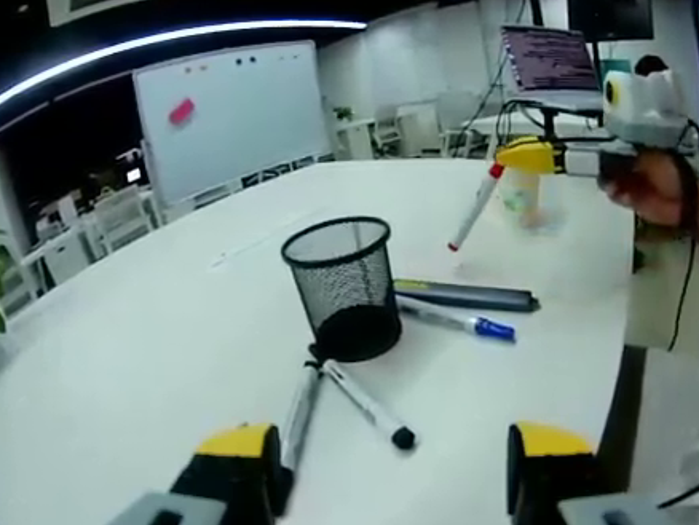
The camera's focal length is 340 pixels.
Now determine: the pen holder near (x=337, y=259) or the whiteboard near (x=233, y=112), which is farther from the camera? the whiteboard
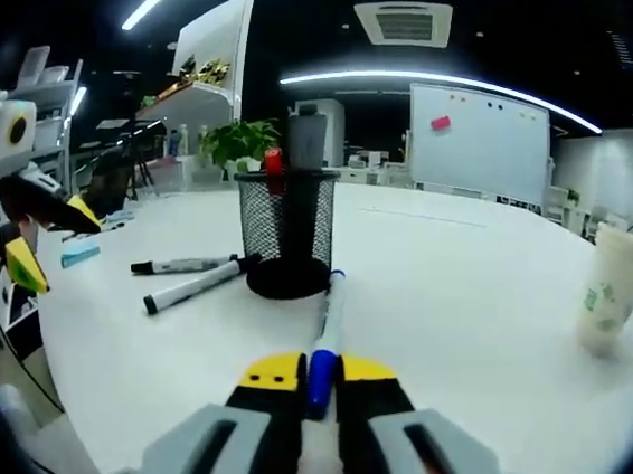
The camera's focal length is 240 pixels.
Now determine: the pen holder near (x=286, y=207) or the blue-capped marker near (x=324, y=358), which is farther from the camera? the pen holder
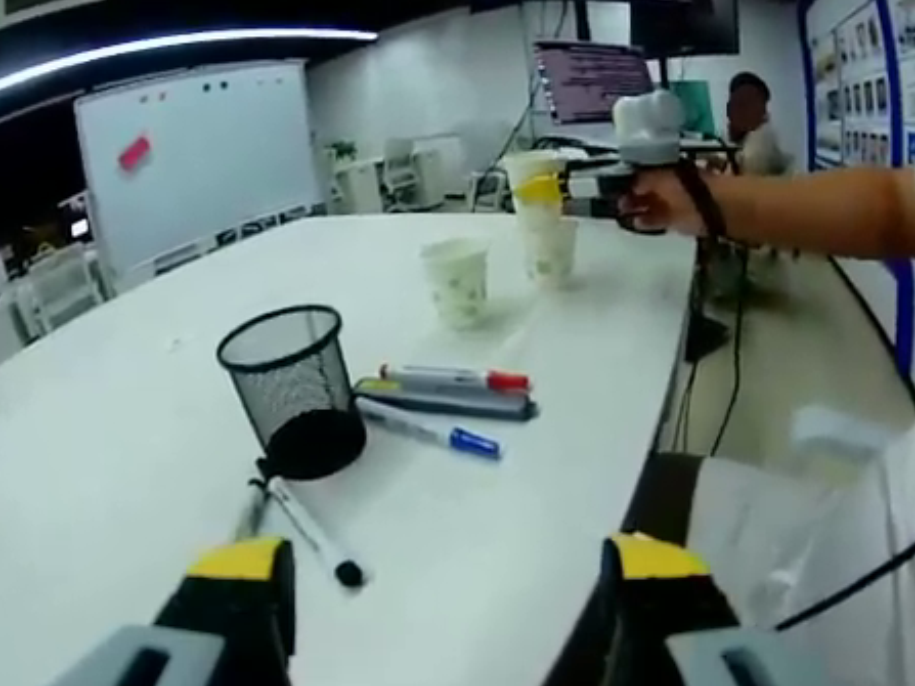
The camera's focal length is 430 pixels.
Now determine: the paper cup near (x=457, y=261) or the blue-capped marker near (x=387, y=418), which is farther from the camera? the paper cup
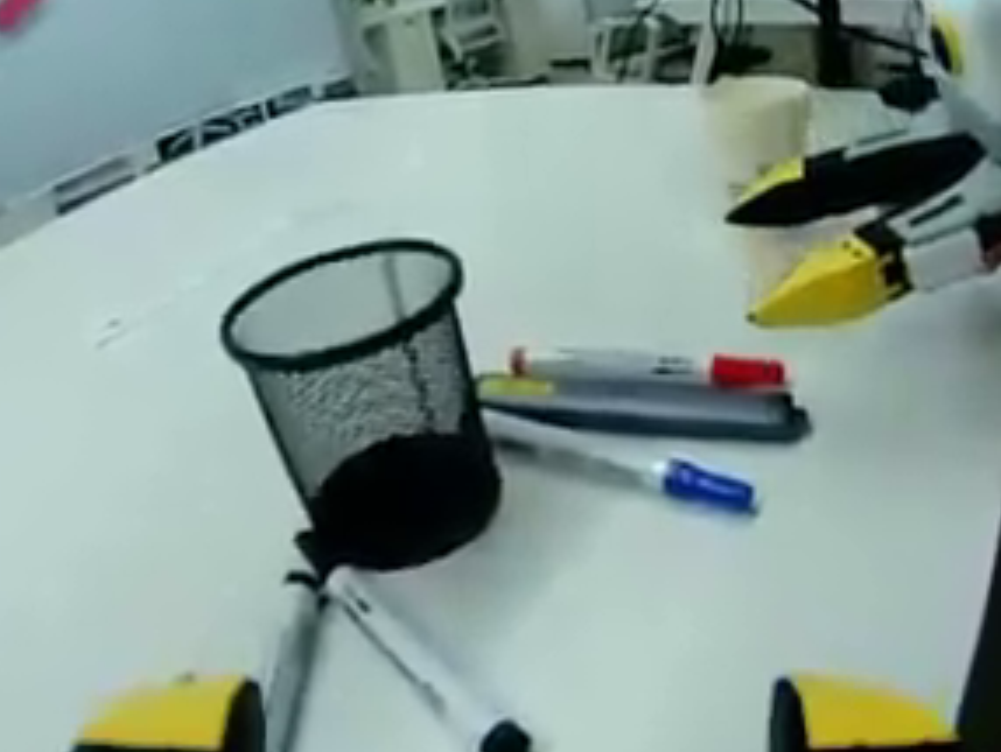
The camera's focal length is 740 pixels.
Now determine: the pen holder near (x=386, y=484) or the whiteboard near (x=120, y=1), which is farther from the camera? the whiteboard
